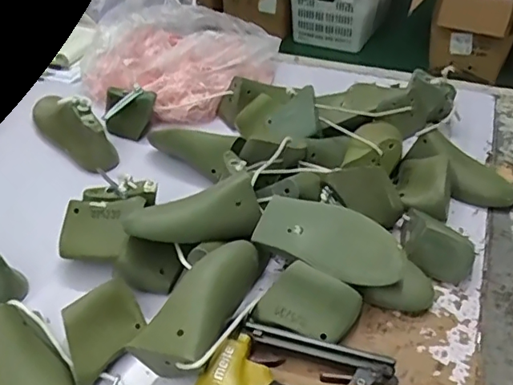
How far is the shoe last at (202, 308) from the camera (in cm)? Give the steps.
Endpoints: (253, 243), (151, 370)
Real size ~ 18.0 cm
Apparent size = sqrt((253 - 151)**2 + (370 - 243)**2) = 163 px
Focal length ~ 530 px
Distance from the camera = focal length * real size / apparent size = 530 * 18.0 / 163 = 58.5 cm
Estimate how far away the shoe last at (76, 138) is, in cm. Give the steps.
Endpoints: (48, 95), (96, 173)
Real size ~ 15.6 cm
Apparent size = sqrt((96 - 48)**2 + (173 - 95)**2) = 92 px
Distance from the camera = focal length * real size / apparent size = 530 * 15.6 / 92 = 89.9 cm
